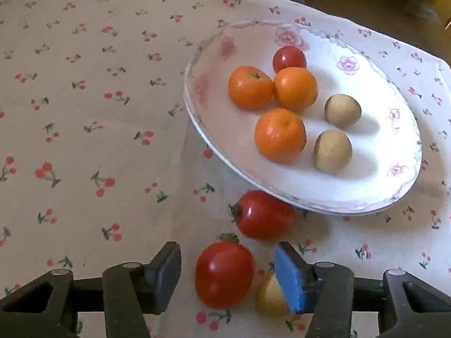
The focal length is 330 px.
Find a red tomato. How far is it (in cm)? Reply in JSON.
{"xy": [224, 271], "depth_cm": 15.1}
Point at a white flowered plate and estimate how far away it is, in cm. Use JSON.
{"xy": [383, 168], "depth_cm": 22.5}
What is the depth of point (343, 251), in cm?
20.1
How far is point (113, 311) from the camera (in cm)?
7.3
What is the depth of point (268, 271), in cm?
18.4
